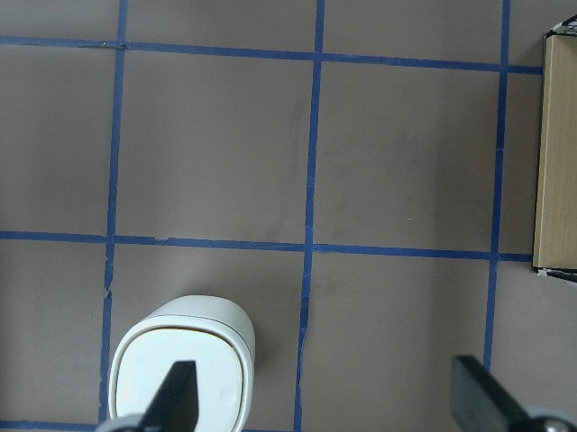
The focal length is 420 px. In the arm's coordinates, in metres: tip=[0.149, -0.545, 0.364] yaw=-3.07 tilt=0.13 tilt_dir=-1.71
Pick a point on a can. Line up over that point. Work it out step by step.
Can: pixel (217, 361)
Where the gripper would land: (294, 272)
Offset right in the picture ≈ -0.076 m
Offset up in the picture ≈ -0.067 m
Picture right, in the arm's axes = (cos(yaw), sin(yaw)) = (cos(-3.07), sin(-3.07)) = (-0.997, -0.072)
Picture up, in the arm's axes = (-sin(yaw), cos(yaw)) = (0.072, -0.997)
Move = offset right * picture right + offset up * picture up = -0.076 * (-0.997, -0.072) + (-0.067) * (0.072, -0.997) = (0.071, 0.072) m
New position = tip + move = (0.149, -0.545) + (0.071, 0.072) = (0.220, -0.473) m
Length of the move = sqrt(0.071^2 + 0.072^2) = 0.101 m
Lined up already (within 0.02 m)? 0.101 >= 0.02, so no
